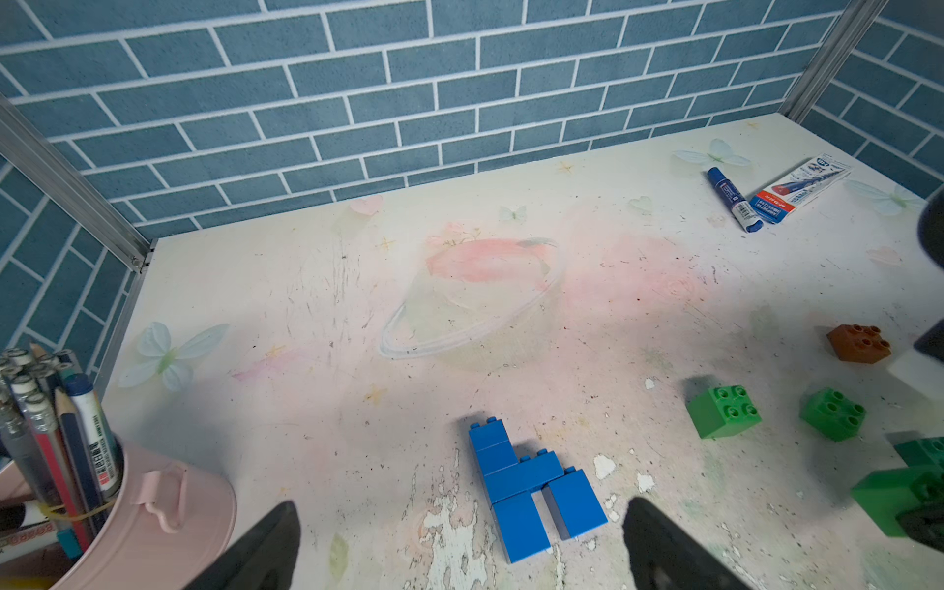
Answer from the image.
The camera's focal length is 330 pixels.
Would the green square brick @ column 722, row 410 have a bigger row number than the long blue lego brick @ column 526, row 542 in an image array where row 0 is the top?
No
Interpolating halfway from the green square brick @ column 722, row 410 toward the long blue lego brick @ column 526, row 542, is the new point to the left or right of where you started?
Left
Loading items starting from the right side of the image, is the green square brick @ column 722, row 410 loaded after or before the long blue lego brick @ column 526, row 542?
Before
